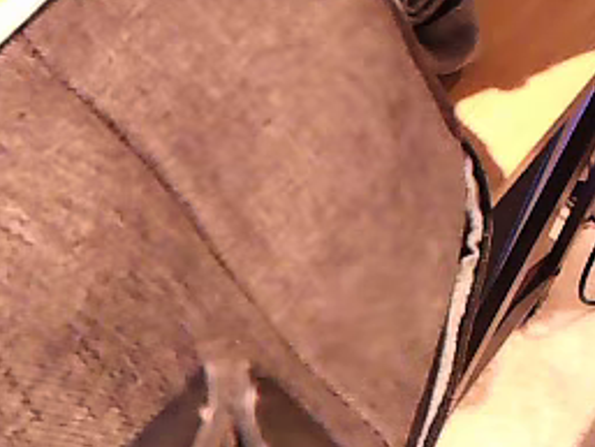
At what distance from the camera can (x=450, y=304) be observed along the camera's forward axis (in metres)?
0.338

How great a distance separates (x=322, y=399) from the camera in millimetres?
268

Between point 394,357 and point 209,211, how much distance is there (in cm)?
8.1

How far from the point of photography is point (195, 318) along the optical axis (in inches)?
8.80

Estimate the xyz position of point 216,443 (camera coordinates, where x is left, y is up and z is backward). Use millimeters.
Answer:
(9, -24, -113)

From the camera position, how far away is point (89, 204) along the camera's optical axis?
21.4 cm

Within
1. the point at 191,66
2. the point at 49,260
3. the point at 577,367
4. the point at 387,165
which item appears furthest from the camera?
the point at 577,367

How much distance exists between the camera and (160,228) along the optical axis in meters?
0.230

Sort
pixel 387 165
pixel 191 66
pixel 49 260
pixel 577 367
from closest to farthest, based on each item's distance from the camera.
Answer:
pixel 49 260, pixel 191 66, pixel 387 165, pixel 577 367

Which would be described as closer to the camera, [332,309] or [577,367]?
[332,309]

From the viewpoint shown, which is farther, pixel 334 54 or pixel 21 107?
pixel 334 54

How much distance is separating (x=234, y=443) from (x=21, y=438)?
72mm

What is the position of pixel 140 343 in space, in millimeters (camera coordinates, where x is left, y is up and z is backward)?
(30, -23, -202)

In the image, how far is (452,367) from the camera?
343mm

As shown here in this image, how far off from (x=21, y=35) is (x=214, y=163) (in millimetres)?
56

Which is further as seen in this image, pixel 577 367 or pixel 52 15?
pixel 577 367

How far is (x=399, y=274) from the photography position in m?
0.303

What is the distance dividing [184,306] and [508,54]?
28.9 cm

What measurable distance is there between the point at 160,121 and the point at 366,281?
0.082m

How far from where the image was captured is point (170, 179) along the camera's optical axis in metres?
0.240

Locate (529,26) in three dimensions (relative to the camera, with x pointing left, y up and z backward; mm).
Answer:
(-104, 89, -480)

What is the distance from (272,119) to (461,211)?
0.099 m

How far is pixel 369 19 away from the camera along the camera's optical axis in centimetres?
28.5
